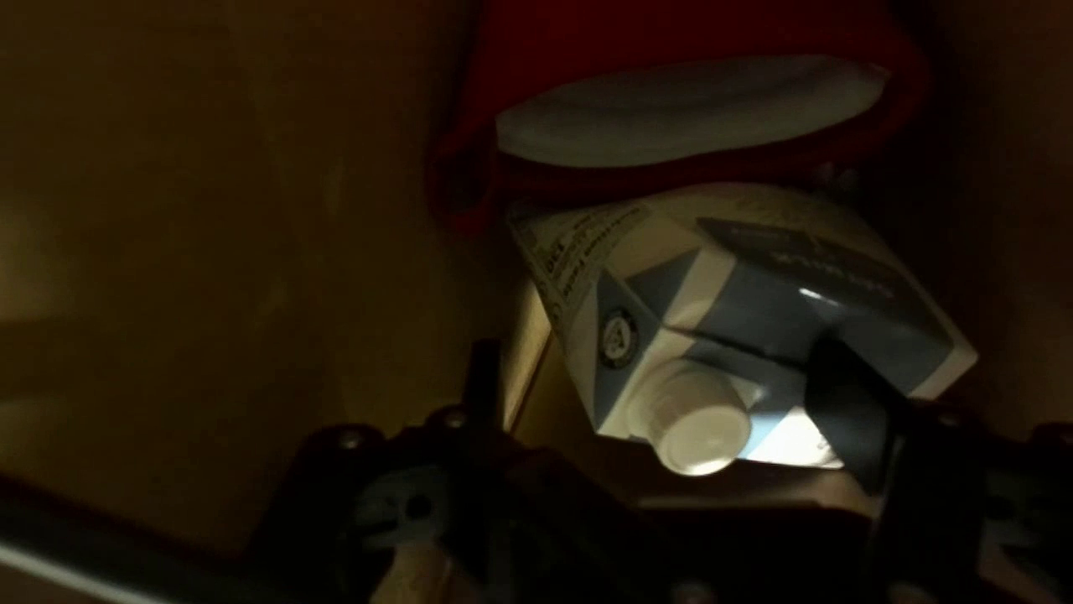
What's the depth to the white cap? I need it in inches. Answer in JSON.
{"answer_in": 6.0}
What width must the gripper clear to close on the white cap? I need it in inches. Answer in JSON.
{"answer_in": 1.2}
